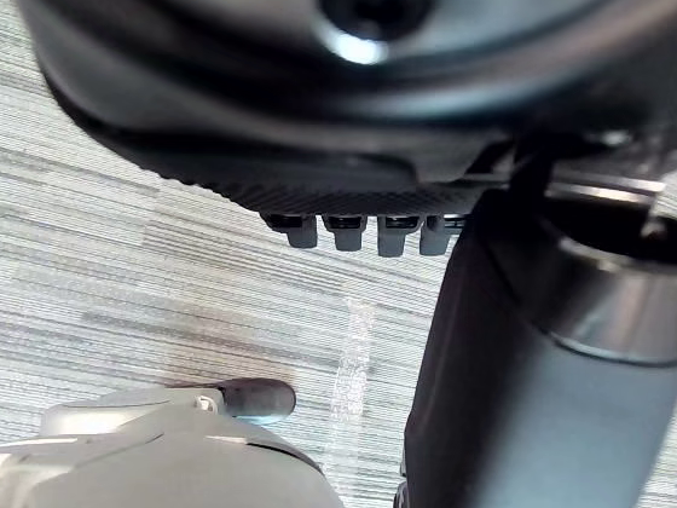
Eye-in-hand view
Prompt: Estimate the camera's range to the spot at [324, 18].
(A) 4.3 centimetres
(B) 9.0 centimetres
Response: A

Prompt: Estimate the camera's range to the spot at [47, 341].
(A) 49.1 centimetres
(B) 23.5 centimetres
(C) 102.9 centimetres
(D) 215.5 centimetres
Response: A

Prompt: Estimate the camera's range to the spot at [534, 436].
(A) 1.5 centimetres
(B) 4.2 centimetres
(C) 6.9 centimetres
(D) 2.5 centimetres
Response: B

